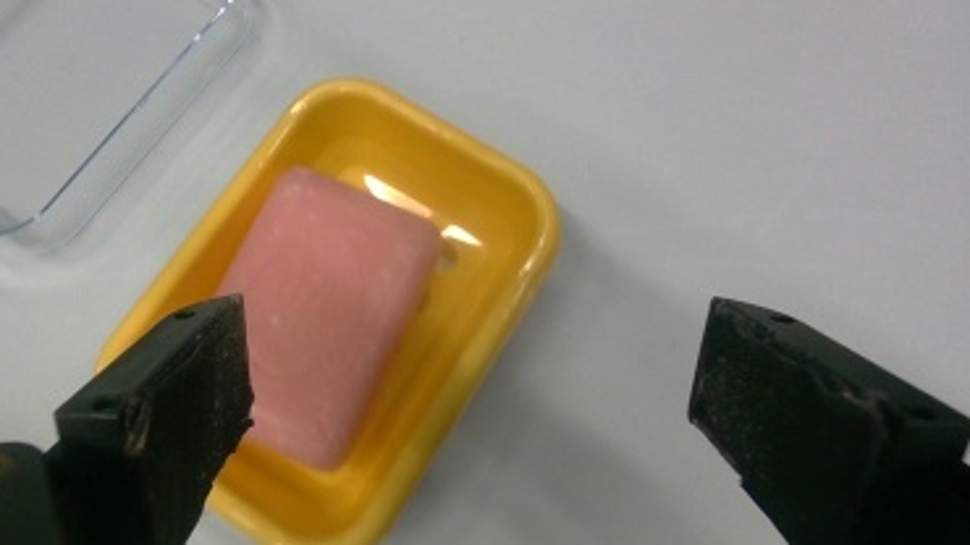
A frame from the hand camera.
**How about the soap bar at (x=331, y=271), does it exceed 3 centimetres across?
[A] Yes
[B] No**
A

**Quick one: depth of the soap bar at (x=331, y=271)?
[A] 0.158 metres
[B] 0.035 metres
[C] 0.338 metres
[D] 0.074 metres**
A

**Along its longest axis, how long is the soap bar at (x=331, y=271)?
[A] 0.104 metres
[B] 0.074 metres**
B

